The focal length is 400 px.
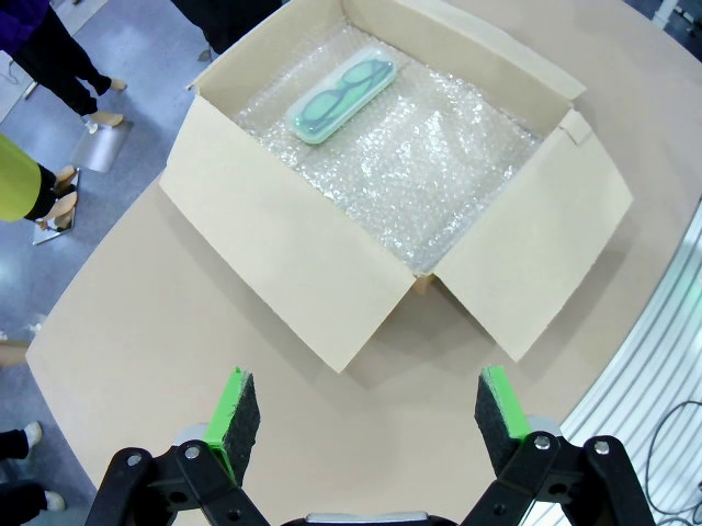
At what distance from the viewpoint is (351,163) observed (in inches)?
18.46

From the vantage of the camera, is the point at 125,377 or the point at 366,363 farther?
the point at 125,377

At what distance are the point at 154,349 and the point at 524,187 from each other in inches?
18.27

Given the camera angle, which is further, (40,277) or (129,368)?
(40,277)

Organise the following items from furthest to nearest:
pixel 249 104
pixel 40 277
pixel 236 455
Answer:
pixel 40 277 > pixel 249 104 > pixel 236 455

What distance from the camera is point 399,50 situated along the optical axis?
497mm

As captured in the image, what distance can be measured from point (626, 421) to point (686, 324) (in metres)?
0.148

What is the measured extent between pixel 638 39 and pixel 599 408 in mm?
603

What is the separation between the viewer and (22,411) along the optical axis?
1480 millimetres

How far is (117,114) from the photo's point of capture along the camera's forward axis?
1.769 metres

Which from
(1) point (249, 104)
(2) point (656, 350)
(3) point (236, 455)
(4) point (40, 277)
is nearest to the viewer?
(3) point (236, 455)

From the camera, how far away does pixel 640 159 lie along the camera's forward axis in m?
0.426

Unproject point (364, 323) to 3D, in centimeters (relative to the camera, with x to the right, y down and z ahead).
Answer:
(1.3, 5.0, 35.9)

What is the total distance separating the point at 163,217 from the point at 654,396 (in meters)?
0.671

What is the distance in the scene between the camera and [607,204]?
362 mm

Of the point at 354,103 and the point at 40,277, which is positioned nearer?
the point at 354,103

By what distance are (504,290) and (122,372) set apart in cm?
47.3

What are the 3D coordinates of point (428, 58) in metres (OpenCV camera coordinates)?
(0.104, -0.281, 0.474)

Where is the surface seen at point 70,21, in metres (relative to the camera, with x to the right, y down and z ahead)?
(-2.217, -1.964, 2.128)

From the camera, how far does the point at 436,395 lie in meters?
0.402

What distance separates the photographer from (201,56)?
174.4cm

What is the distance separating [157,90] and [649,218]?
2113mm

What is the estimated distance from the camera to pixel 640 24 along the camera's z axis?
0.478 m
